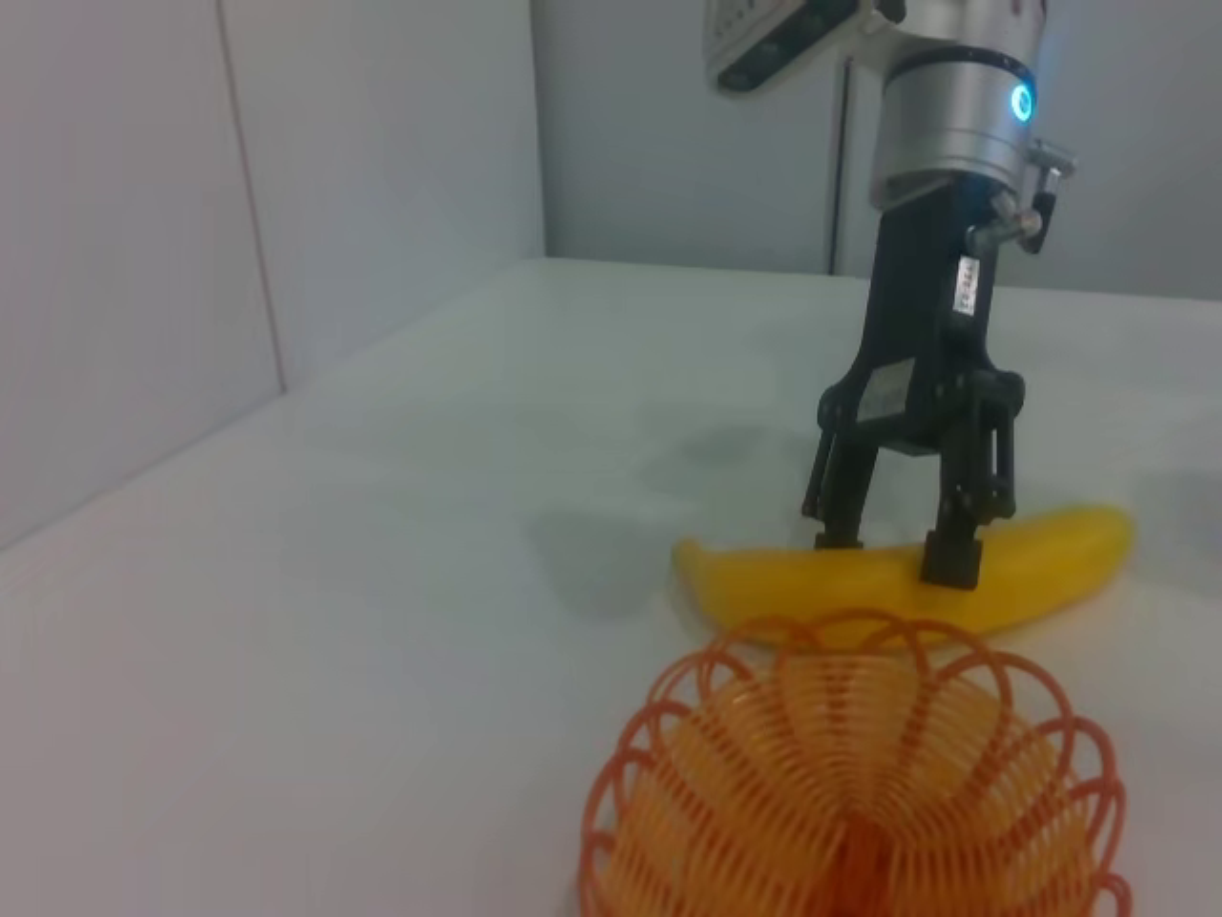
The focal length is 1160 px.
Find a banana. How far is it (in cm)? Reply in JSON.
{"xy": [1070, 554], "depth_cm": 44.4}
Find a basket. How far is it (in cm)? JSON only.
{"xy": [860, 803], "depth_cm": 33.5}
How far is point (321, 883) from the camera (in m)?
0.338
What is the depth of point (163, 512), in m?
0.565
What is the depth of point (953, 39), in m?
0.421
